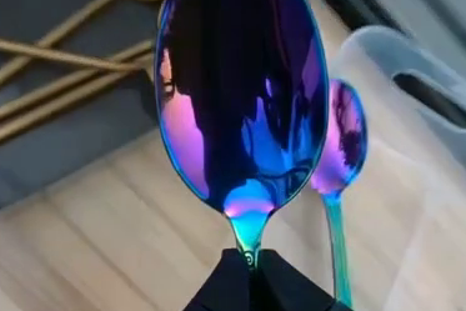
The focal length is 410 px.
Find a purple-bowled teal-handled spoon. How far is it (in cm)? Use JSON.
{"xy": [241, 93], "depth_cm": 10.3}
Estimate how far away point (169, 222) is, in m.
0.246
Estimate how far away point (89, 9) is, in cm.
23.9
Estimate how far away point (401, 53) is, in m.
0.284
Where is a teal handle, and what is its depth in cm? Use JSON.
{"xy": [330, 199], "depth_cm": 26.7}
